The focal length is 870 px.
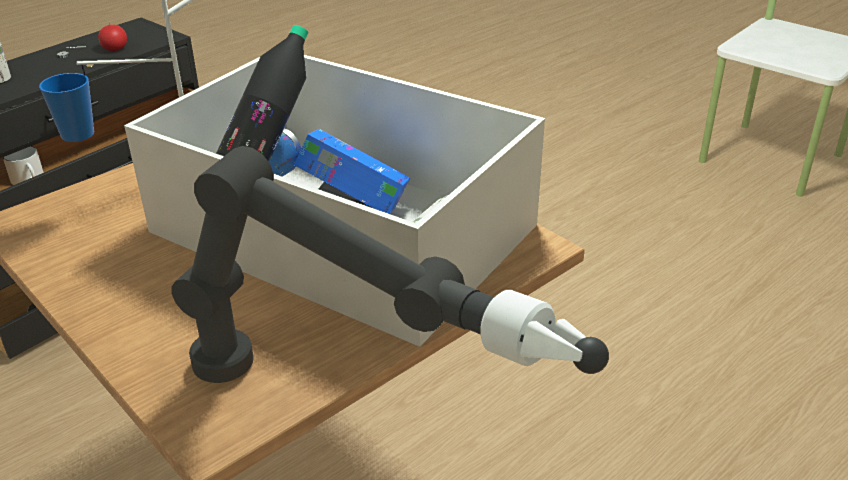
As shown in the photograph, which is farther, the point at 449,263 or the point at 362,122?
the point at 362,122

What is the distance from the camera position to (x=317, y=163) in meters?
1.608

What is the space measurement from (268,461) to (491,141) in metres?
1.067

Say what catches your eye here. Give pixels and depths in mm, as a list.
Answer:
- bottle (268, 97): 1490 mm
- ball (592, 355): 994 mm

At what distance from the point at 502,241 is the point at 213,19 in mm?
3624

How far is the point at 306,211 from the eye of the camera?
110.6 cm

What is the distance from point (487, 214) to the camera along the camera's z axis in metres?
1.418

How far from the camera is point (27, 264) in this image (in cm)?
154.3

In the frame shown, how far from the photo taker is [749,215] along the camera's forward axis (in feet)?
10.036

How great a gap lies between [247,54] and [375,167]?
2901mm

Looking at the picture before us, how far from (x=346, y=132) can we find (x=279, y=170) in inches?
8.68

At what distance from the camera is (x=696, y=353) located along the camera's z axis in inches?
97.55

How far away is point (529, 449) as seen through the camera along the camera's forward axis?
7.196 feet

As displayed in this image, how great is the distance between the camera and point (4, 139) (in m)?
2.372

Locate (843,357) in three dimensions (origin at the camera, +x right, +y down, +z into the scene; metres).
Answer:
(1.179, 0.330, 2.457)

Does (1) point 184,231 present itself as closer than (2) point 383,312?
No

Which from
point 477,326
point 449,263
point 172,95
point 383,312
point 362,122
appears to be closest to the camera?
point 477,326

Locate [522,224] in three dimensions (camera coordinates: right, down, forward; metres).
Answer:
(0.176, -0.028, 1.564)
